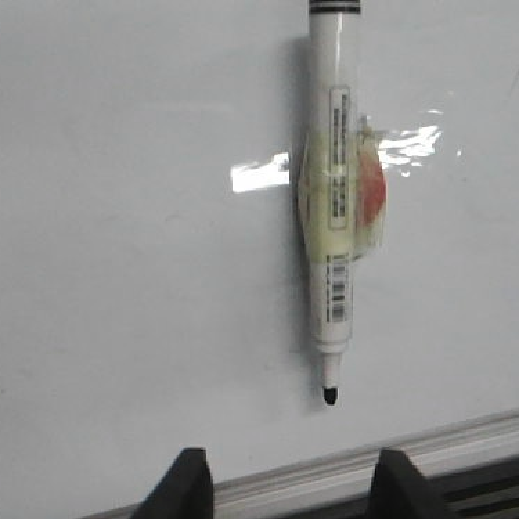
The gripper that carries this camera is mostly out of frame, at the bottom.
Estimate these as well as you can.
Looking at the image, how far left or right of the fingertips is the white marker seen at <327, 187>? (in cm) 1.3 cm right
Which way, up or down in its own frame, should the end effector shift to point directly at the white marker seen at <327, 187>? up
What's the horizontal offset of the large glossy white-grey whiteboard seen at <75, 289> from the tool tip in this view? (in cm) 7.0 cm left
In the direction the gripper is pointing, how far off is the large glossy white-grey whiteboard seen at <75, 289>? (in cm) 12.1 cm
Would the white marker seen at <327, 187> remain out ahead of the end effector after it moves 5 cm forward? yes
